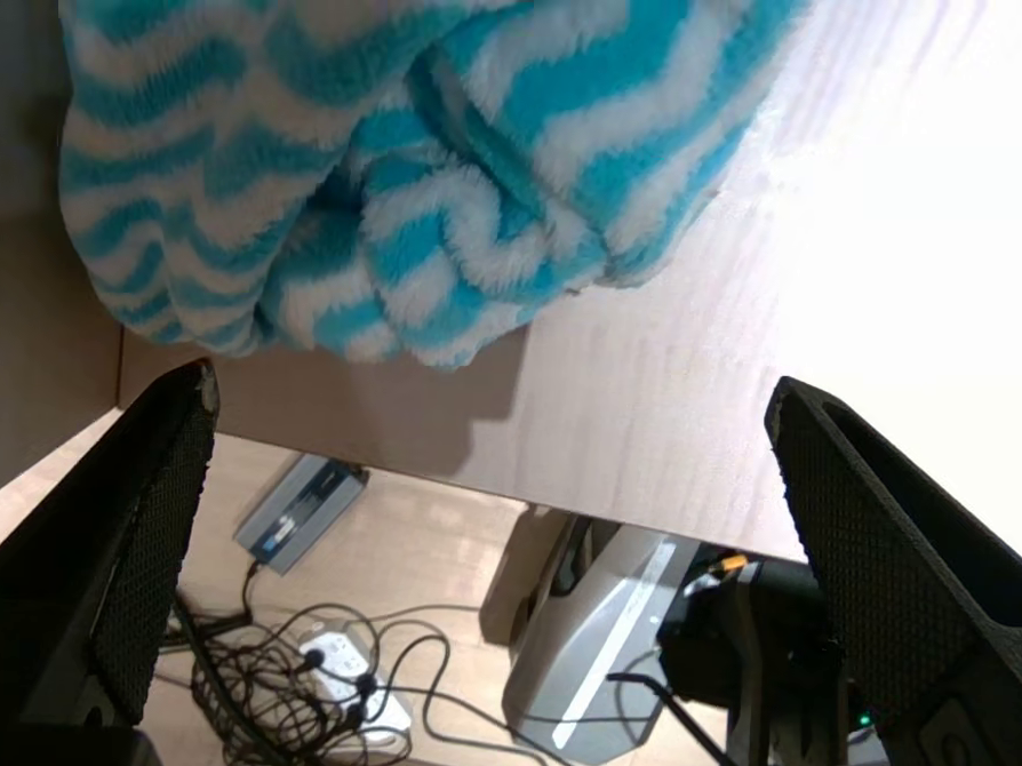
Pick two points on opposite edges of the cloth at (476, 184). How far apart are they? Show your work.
True size ≈ 13.3 cm
Edge pixels: (61, 184), (710, 184)
Size in the image = 710 − 61 = 649 px
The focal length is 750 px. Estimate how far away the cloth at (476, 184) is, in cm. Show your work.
Distance from the camera = focal length × true size ÷ size in the image = 750 × 13.3 ÷ 649 = 15.4 cm
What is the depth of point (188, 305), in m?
0.166
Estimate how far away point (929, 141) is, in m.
0.225
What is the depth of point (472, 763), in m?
1.282
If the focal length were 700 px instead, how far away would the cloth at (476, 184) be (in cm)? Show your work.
Distance from the camera = focal length × true size ÷ size in the image = 700 × 13.3 ÷ 649 = 14.3 cm
